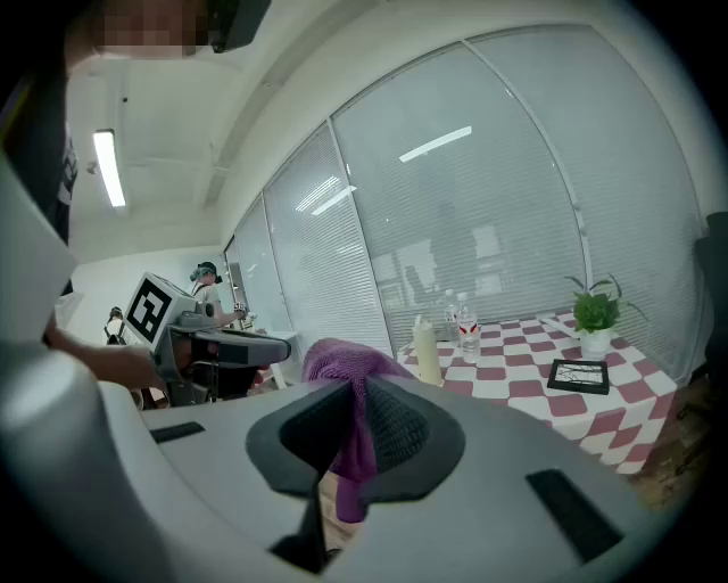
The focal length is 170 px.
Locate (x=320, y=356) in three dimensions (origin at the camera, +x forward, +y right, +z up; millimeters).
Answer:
(110, -29, -46)

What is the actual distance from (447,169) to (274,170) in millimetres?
1591

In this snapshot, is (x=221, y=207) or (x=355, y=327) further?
(x=221, y=207)

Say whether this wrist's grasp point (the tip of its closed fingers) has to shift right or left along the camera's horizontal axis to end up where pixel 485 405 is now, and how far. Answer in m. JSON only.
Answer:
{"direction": "right", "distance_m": 0.059}

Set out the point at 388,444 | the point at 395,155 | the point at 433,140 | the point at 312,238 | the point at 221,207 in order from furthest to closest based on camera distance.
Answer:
the point at 221,207
the point at 312,238
the point at 395,155
the point at 433,140
the point at 388,444

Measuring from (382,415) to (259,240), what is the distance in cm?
217.6

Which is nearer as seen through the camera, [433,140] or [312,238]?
[433,140]

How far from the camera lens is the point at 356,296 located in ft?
3.78

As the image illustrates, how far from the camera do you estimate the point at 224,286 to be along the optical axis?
2623 millimetres

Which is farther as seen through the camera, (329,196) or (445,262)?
(329,196)

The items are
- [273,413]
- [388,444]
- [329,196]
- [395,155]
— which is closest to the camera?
[273,413]

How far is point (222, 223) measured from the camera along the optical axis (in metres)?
2.42

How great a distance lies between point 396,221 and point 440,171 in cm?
35.6

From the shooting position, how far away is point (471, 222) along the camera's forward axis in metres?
0.71

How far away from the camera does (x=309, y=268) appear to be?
1363 millimetres

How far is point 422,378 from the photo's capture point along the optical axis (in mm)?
466

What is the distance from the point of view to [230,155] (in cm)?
186.5

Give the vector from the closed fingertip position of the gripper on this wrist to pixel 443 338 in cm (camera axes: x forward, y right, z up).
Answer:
(61.3, 36.8, -17.5)

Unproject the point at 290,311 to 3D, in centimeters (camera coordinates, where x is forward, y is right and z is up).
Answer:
(163.1, -72.5, -22.9)

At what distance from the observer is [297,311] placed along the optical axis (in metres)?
1.56

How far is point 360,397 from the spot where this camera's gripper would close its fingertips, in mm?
20

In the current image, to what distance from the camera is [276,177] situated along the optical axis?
145.5 centimetres

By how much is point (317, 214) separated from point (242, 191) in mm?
1585

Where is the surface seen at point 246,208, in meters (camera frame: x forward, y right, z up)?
(1.825, -1.489, 1.013)

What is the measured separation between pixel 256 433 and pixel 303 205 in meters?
1.52

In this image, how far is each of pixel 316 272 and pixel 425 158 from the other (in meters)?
1.06

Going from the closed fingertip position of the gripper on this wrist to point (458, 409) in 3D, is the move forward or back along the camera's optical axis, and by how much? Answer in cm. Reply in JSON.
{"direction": "back", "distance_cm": 5.0}
